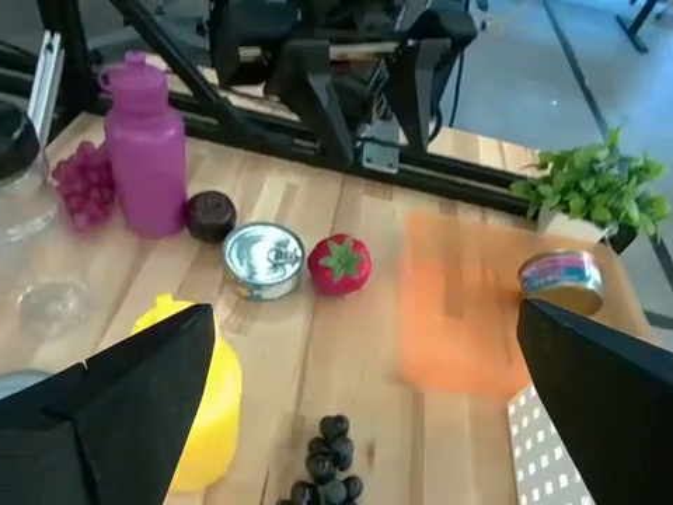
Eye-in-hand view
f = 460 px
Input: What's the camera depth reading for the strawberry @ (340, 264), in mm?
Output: ~458 mm.
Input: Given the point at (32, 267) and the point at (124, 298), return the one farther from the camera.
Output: The point at (124, 298).
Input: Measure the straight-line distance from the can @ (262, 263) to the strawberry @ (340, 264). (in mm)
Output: ~80 mm.
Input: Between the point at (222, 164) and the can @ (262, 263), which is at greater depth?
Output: The point at (222, 164).
